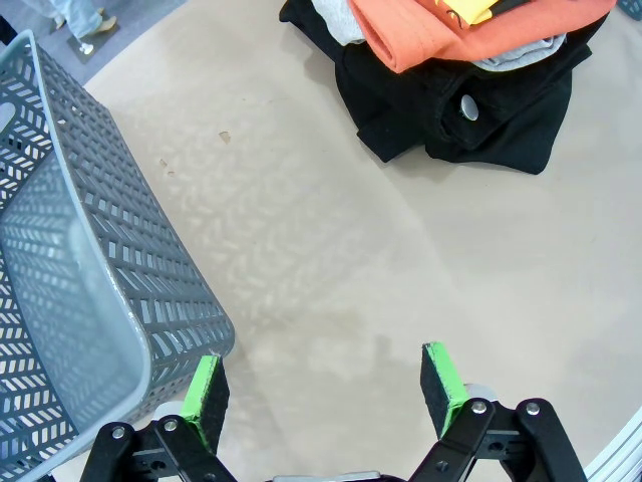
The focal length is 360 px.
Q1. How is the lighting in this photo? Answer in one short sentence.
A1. The scene is brightly and fairly evenly lit.

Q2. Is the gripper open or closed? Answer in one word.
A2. Open

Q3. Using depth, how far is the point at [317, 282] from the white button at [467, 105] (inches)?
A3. 6.0

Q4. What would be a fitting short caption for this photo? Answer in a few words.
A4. Gripper near folded clothes and basket

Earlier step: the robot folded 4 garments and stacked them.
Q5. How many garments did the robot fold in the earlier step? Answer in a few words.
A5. 4 garments

